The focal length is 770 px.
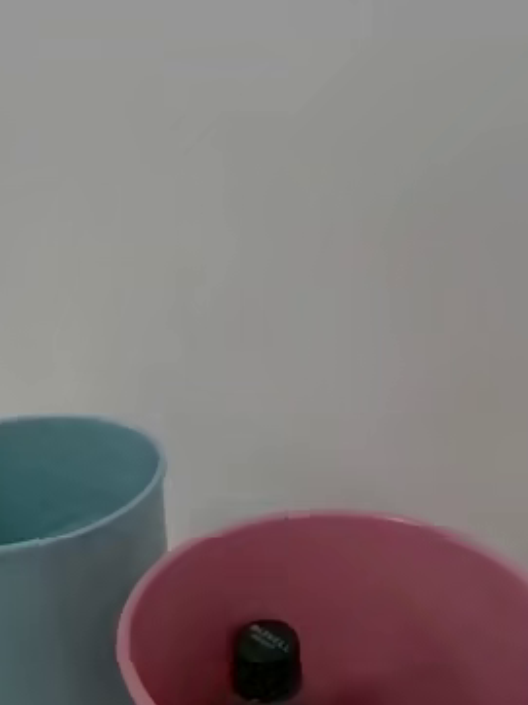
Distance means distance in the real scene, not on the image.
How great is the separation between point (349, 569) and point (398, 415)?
0.116 meters

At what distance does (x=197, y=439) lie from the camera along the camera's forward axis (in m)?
0.569

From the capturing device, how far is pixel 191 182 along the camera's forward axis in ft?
1.669

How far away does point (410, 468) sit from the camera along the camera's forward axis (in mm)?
448

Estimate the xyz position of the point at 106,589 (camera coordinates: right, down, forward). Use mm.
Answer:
(-77, 115, 364)

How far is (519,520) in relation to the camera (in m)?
0.409

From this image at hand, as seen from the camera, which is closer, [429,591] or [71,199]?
[429,591]

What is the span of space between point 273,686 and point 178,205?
0.328 meters

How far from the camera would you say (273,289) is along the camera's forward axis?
0.484 meters

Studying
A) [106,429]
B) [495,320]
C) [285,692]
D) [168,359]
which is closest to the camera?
[285,692]

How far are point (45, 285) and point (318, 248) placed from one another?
0.966 ft

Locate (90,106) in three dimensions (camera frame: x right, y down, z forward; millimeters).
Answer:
(-123, -174, 557)

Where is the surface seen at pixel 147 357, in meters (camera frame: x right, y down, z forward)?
(-0.089, 0.005, 0.585)

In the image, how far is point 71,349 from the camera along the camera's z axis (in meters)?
0.650

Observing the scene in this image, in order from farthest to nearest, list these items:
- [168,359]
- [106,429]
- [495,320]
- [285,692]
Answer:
[168,359]
[106,429]
[495,320]
[285,692]

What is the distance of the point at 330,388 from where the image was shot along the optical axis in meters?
0.473

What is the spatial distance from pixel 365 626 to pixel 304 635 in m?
0.030

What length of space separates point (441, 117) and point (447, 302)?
9.2 centimetres

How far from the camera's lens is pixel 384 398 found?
44.7 cm

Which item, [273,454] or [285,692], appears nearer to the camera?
[285,692]

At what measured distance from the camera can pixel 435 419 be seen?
1.405 feet

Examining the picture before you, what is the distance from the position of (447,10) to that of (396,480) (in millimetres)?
251
